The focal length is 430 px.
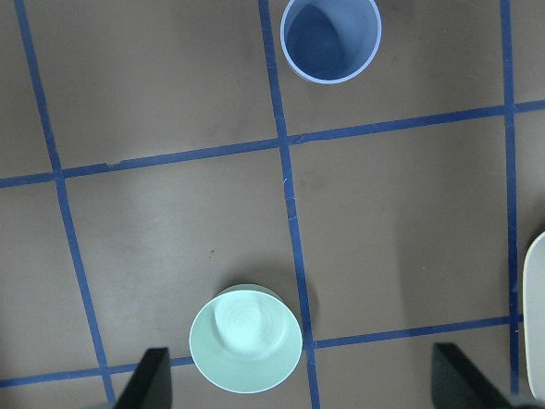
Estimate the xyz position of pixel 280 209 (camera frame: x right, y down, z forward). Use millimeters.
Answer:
(9, 6, 469)

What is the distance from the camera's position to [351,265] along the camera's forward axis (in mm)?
483

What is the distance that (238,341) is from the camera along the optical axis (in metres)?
0.50

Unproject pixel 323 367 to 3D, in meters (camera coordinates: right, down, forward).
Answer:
(0.060, 0.192, 0.509)

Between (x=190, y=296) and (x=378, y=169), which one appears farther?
(x=190, y=296)

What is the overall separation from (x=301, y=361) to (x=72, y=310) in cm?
27.2

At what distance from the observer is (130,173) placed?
46.1 centimetres

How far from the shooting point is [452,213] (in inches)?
18.51

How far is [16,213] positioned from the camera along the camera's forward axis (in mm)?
470

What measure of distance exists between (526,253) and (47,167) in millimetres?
532

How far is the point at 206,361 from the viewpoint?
0.47 metres

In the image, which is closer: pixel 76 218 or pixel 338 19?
pixel 338 19

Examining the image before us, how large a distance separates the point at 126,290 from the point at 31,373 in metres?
0.16

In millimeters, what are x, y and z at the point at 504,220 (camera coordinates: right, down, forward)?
(253, 18, 472)

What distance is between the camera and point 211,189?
1.523ft

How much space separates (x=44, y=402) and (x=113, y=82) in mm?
392

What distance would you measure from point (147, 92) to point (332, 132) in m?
0.20

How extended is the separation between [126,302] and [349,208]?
0.898ft

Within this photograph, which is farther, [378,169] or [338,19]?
[378,169]

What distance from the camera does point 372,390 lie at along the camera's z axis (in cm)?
51.6

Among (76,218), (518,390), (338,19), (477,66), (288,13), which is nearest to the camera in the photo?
(288,13)

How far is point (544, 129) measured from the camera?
1.480 ft

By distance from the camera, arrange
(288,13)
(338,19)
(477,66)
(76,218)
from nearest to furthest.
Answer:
(288,13) → (338,19) → (477,66) → (76,218)
